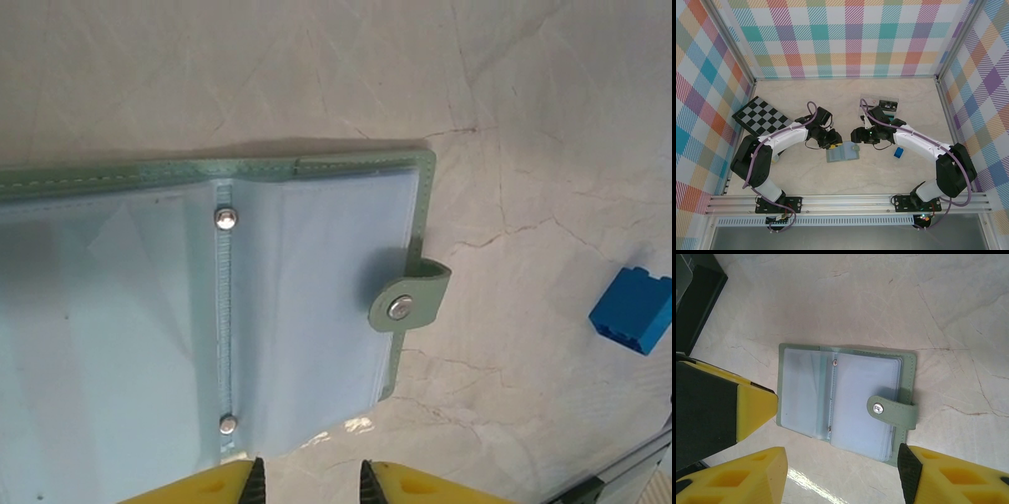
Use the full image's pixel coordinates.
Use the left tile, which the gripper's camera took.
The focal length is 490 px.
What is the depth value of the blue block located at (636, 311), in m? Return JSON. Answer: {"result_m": 0.290}
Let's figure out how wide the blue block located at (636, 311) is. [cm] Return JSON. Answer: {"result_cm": 4.2}
